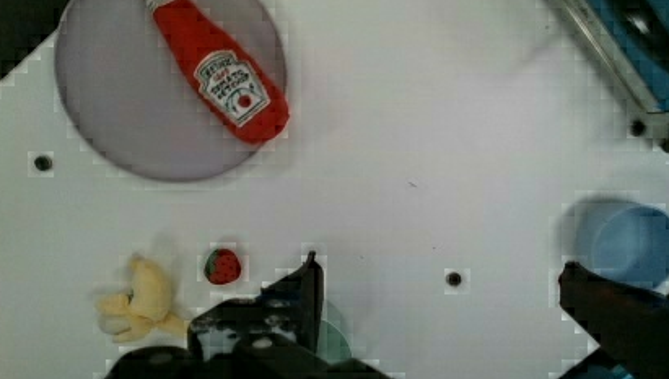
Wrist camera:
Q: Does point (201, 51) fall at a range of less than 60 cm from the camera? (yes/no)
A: yes
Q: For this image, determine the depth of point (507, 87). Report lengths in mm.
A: 560 mm
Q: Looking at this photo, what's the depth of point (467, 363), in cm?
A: 54.9 cm
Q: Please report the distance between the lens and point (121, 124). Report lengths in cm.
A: 50.8 cm
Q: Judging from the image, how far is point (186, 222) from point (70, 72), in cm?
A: 18.9 cm
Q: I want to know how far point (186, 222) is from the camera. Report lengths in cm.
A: 55.8 cm
